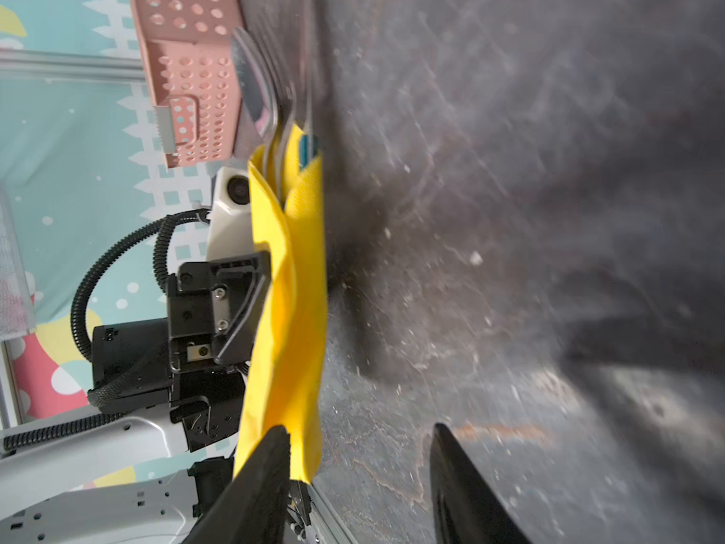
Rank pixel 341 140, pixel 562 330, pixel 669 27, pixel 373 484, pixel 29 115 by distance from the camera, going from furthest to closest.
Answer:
pixel 29 115
pixel 373 484
pixel 341 140
pixel 562 330
pixel 669 27

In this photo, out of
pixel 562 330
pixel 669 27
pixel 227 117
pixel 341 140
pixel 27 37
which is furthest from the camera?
pixel 27 37

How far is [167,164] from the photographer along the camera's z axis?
1.289 feet

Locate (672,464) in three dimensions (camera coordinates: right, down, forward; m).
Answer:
(0.071, 0.041, 0.076)

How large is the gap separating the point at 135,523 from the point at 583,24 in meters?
0.500

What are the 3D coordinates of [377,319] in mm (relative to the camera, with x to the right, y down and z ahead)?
(8, 24, 180)

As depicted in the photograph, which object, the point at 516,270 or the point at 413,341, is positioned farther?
the point at 413,341

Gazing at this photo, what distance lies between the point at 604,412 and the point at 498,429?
1.61 inches

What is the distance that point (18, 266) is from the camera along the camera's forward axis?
578 mm

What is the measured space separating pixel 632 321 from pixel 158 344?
0.990 ft

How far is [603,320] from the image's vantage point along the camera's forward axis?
8.2 cm

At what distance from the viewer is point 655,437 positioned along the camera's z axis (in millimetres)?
78

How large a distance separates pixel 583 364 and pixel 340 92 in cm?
15.4

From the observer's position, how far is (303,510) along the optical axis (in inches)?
17.06

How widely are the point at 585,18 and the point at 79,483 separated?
0.422 meters

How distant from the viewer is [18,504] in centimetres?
25.9

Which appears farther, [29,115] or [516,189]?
[29,115]

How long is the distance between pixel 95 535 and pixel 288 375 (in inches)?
13.85

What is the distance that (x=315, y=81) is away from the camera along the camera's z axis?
188 mm

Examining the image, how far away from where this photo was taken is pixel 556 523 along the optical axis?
10.7 cm

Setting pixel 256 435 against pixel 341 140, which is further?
pixel 341 140

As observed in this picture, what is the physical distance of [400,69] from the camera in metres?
0.126

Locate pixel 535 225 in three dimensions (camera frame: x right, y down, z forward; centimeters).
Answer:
(4.9, -1.3, 9.2)
